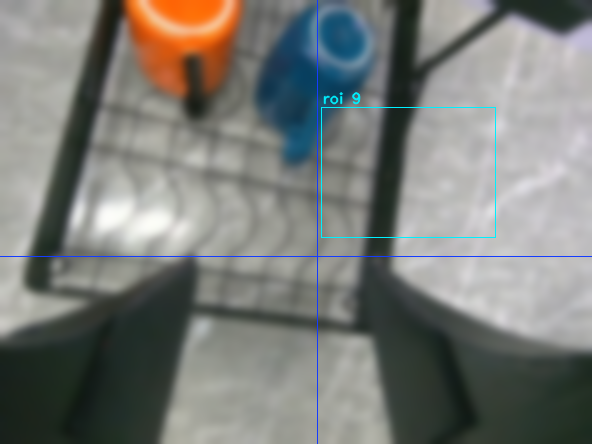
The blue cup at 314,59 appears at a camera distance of 256mm.
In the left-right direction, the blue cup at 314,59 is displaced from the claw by 18mm right.
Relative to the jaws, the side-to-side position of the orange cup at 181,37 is 77mm left.
